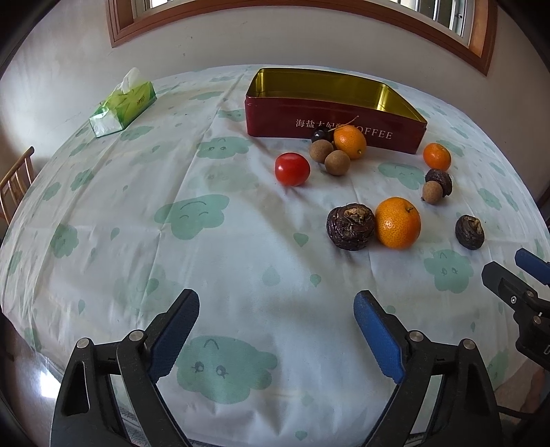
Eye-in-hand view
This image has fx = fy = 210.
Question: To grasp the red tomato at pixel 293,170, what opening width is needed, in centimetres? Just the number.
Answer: 3.1

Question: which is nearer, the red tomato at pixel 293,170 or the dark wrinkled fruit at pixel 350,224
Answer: dark wrinkled fruit

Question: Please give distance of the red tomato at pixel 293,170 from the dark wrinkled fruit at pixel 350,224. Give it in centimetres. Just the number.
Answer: 6.7

